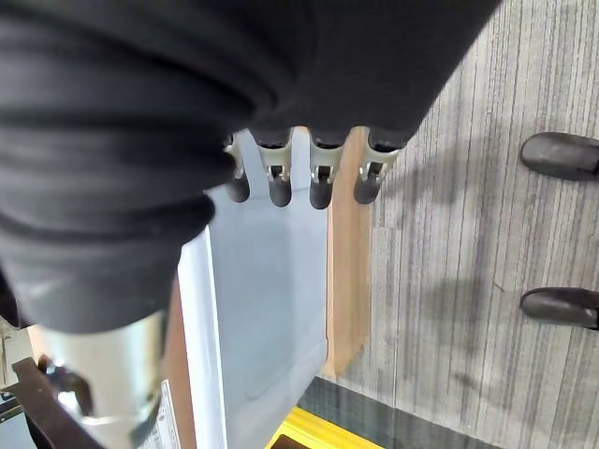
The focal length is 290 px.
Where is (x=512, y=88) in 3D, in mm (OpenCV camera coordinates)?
(383, -254, 498)

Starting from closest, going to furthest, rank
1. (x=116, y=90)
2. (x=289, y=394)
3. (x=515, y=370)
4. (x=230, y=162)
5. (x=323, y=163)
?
1. (x=116, y=90)
2. (x=230, y=162)
3. (x=323, y=163)
4. (x=289, y=394)
5. (x=515, y=370)

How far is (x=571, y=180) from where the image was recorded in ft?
1.565

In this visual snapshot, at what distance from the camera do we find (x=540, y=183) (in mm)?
505

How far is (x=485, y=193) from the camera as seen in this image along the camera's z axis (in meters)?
0.553

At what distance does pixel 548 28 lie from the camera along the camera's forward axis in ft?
1.484

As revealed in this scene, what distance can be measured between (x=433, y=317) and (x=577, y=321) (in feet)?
0.760

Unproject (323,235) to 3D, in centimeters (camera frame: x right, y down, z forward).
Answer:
(7.1, -0.7, 54.6)

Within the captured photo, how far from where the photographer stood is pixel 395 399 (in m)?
0.755

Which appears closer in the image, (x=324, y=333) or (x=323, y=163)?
(x=323, y=163)

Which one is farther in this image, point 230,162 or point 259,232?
point 259,232

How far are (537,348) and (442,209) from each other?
0.313 m

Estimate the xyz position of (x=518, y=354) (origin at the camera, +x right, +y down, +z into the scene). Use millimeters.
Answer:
(456, 224, 577)

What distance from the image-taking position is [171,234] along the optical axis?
65mm

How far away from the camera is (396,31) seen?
59 millimetres

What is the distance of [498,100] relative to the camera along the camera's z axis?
51.2 cm

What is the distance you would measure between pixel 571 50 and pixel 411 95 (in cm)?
60.1

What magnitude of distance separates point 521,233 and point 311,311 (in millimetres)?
405

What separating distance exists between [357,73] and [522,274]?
0.646m

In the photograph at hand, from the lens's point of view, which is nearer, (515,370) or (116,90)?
(116,90)

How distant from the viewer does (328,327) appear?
582 millimetres

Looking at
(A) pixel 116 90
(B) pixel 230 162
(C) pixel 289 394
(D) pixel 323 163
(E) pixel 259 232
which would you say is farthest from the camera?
(C) pixel 289 394

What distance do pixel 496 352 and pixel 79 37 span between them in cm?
76.3
